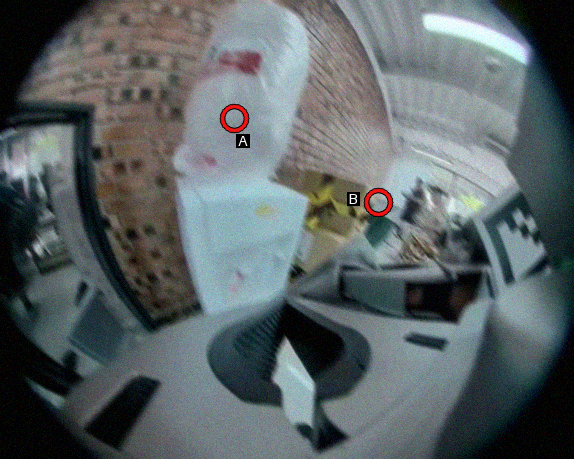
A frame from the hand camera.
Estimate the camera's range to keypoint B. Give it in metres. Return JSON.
{"estimate_m": 2.843}
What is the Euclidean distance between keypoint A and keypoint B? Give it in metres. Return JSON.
{"estimate_m": 3.506}
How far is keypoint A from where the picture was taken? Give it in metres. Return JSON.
{"estimate_m": 0.202}
